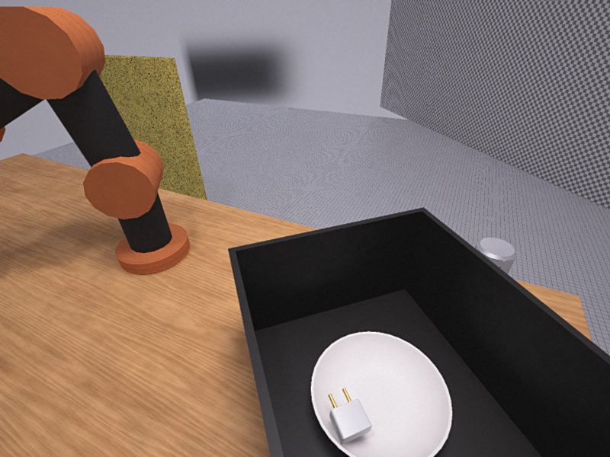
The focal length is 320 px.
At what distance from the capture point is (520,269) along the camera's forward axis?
1.924m

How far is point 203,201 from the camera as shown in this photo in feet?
2.831

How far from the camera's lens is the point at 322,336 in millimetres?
496

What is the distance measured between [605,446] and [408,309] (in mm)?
273

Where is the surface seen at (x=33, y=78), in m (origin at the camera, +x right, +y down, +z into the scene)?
(-0.362, -0.200, 0.421)

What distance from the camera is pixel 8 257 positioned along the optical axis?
681mm

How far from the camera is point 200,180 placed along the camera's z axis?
5.853 feet

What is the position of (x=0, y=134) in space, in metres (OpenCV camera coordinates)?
(-0.509, -0.157, 0.527)

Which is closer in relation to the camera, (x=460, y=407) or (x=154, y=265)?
(x=460, y=407)

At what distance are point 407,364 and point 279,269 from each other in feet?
0.726

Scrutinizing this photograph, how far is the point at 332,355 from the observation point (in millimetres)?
440

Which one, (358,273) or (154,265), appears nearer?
(358,273)

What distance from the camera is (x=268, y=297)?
1.559 ft

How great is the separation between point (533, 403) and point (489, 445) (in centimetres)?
7.2

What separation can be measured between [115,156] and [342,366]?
48.5cm

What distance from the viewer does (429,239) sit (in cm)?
47.5

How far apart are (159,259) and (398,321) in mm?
456

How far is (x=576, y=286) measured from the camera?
1.800 meters

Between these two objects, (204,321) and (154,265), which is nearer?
(204,321)

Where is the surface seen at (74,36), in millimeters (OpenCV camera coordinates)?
(-308, -257, 421)

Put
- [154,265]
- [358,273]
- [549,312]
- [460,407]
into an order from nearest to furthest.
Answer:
[549,312] < [460,407] < [358,273] < [154,265]

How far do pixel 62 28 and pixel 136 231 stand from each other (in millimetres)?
325

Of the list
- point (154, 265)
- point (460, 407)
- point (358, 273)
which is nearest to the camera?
point (460, 407)
